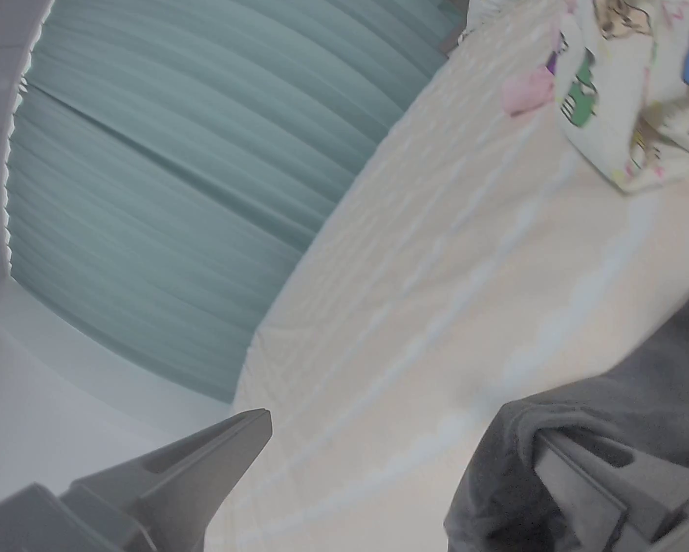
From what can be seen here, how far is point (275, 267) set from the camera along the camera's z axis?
1498 millimetres

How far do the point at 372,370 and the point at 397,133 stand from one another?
717 mm

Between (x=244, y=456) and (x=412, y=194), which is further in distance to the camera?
(x=412, y=194)

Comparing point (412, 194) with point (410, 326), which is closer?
point (410, 326)

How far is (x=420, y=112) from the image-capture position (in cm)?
60.1

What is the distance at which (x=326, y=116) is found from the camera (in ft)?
3.645

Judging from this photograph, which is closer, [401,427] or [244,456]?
[244,456]

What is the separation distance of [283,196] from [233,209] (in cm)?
28.1

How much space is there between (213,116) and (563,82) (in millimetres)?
1404

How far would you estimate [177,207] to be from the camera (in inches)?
50.33

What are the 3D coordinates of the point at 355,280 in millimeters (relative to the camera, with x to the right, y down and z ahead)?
(17, 7, 402)

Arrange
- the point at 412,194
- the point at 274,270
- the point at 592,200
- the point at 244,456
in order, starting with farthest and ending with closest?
the point at 274,270 → the point at 412,194 → the point at 592,200 → the point at 244,456

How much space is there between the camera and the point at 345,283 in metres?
0.438

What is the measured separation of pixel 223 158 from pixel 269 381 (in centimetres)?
111.7

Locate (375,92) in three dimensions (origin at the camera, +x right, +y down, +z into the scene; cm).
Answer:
(12.3, -88.3, 106.2)

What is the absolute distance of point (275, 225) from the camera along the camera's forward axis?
136.7 centimetres

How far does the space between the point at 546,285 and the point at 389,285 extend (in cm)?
18.7

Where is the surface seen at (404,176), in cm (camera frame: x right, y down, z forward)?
(10.7, -18.5, 44.4)

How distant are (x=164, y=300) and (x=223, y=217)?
2.594 ft

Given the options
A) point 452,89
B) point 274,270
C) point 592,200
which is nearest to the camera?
point 592,200

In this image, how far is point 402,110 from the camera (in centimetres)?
110.6

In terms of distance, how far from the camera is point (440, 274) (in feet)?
0.725

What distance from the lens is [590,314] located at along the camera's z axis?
0.091 m
